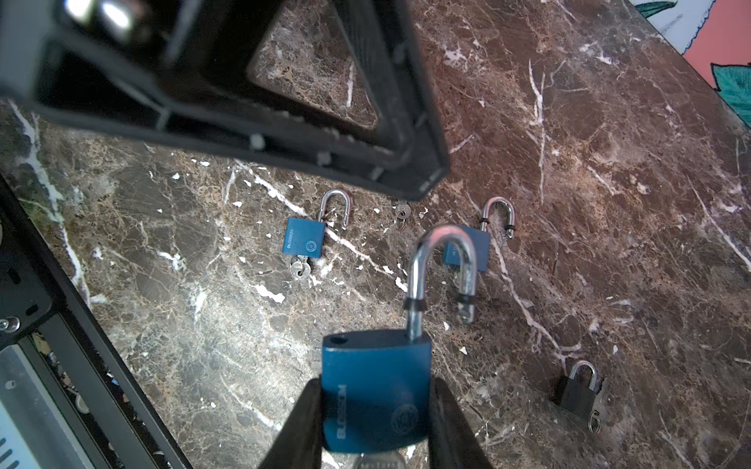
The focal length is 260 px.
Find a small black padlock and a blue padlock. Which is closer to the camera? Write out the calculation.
Small black padlock: at (575, 396), depth ≈ 25.7 cm
Blue padlock: at (376, 364), depth ≈ 8.3 cm
Compare the depths: 8.3 < 25.7
Closer to the camera: blue padlock
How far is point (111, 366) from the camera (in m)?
0.245
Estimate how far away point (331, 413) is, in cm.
8.3
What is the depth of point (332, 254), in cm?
27.3
